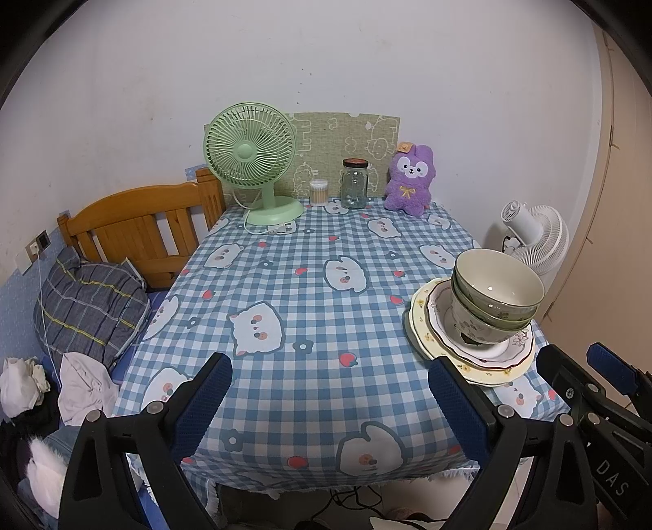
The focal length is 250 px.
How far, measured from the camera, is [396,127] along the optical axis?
2.052 ft

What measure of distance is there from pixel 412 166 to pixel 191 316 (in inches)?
26.05

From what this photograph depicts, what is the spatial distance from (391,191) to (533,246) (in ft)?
1.78

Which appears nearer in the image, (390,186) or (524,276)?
(524,276)

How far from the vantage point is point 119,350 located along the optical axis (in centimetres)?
61.4

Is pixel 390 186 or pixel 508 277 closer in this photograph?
pixel 508 277

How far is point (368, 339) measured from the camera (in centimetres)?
34.7

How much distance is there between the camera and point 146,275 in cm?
88.3

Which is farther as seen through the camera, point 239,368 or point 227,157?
point 227,157

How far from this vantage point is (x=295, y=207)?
26.25 inches

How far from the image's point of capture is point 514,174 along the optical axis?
0.69 meters

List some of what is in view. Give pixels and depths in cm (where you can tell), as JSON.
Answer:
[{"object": "glass jar", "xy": [355, 184]}, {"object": "bowls", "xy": [495, 296]}, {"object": "green desk fan", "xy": [252, 163], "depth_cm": 48.7}, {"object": "purple plush toy", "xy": [409, 179], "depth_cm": 63.3}]

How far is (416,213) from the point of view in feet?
2.21

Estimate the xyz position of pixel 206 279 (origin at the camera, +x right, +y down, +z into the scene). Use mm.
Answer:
(-240, -11, 450)

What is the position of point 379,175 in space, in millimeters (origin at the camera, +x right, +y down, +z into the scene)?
(159, -348, 727)

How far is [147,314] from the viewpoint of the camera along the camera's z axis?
2.457ft

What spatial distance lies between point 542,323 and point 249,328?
60.84 inches

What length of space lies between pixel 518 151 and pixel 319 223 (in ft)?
2.63
